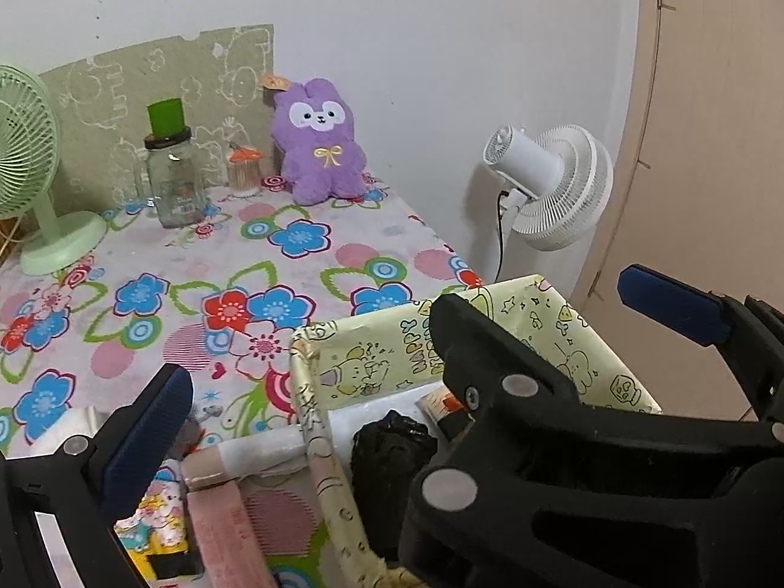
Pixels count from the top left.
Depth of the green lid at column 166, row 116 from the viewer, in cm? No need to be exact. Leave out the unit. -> 44
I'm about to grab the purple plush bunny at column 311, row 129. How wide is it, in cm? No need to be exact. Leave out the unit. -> 12
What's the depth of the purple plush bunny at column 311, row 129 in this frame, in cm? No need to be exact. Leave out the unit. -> 55
